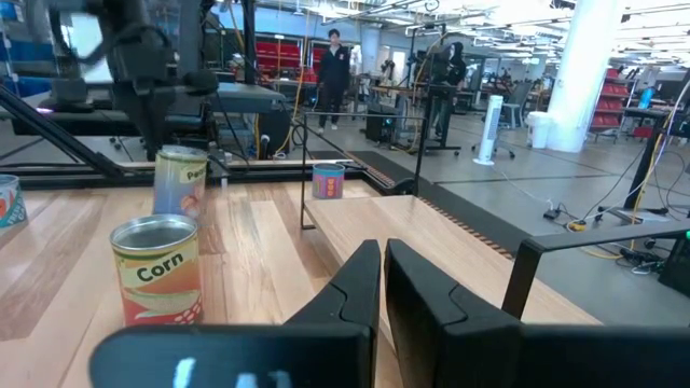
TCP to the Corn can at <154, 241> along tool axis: 17.7 centimetres
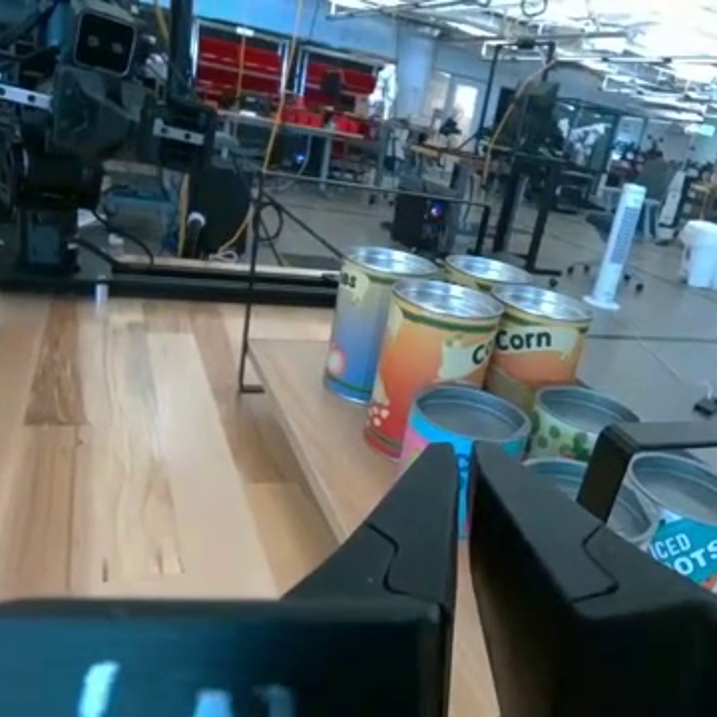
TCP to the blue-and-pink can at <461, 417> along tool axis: 22.5 centimetres
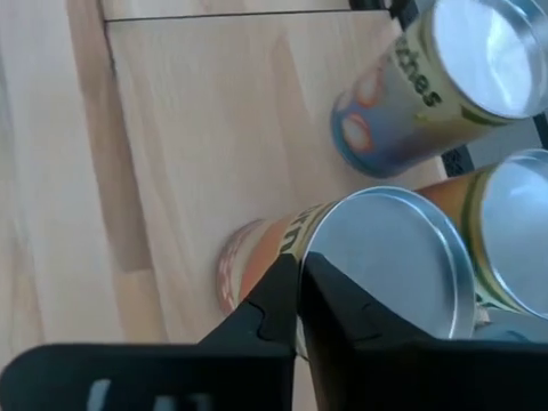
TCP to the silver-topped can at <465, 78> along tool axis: 7.1 centimetres
